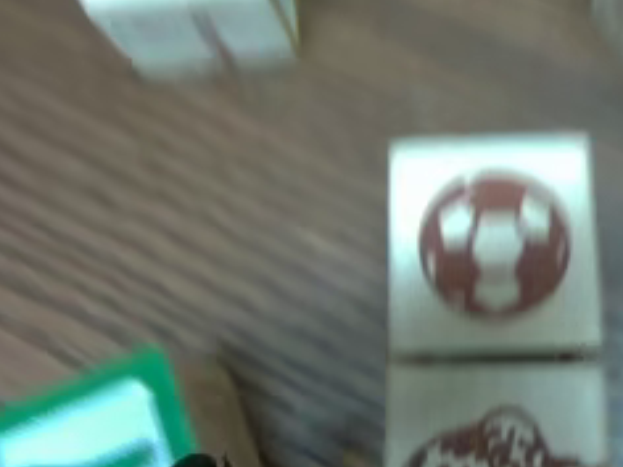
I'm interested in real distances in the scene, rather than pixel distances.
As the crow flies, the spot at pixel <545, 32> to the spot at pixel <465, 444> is 0.083 m.
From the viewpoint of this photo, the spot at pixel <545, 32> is 0.157 m away.
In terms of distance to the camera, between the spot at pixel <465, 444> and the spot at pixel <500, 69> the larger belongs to the spot at pixel <500, 69>.
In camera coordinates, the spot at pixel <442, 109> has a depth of 0.157 m.
